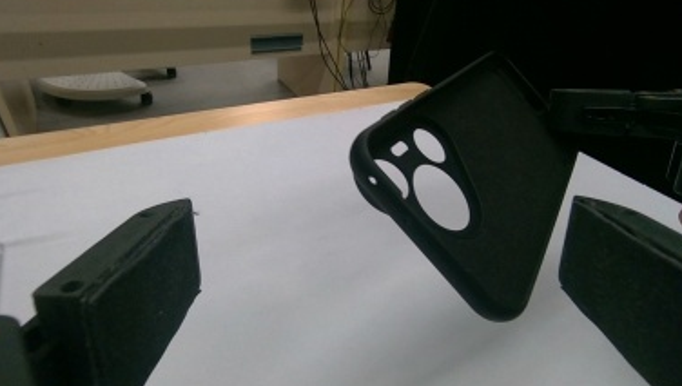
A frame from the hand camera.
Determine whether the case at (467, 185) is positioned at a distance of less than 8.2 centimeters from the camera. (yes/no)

no

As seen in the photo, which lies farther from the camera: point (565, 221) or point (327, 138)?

point (327, 138)

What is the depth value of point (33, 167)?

34.8 centimeters

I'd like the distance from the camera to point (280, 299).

26.3 centimeters

